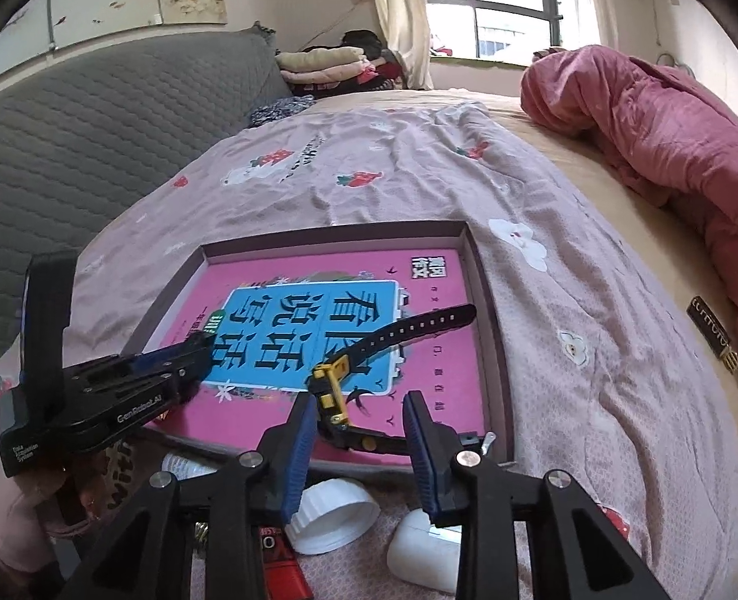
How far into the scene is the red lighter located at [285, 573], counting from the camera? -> About 0.110 meters
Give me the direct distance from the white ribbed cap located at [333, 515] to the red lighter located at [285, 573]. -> About 0.050 meters
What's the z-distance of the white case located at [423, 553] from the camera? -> About 0.112 meters
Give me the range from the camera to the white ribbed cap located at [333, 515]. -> About 0.118 meters
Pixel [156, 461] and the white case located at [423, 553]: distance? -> About 0.194 meters
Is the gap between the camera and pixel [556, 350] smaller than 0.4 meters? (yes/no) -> Yes
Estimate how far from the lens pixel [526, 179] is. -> About 0.385 meters
